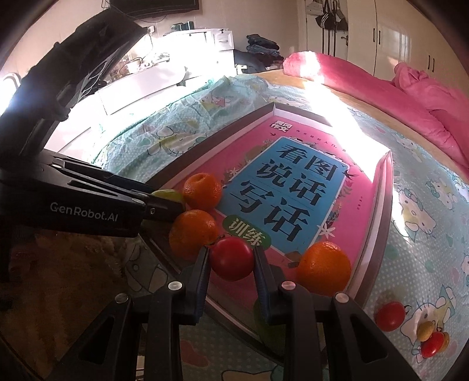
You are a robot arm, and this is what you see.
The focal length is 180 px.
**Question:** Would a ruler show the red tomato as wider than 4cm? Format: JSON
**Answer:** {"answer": false}

